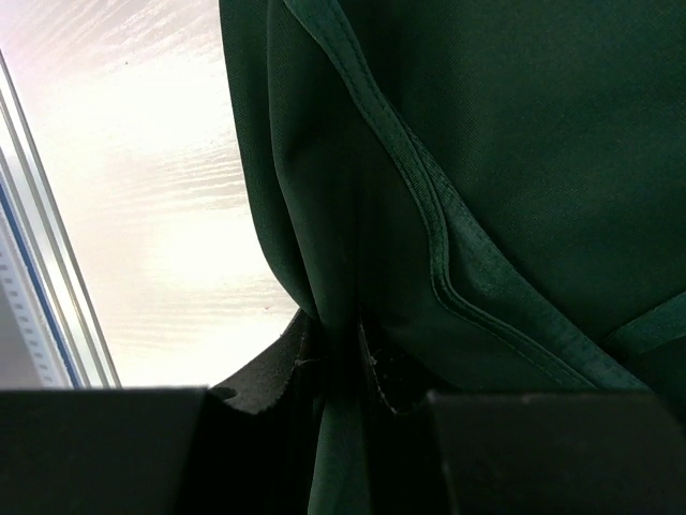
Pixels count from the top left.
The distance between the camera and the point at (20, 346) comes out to 0.356 m.
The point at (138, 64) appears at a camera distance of 0.175 m.
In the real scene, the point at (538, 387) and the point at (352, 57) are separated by 0.106 m, point to point.
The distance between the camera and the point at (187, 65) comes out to 0.160 m.
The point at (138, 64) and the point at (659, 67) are 0.180 m apart.
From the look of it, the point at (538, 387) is 0.117 m from the camera.
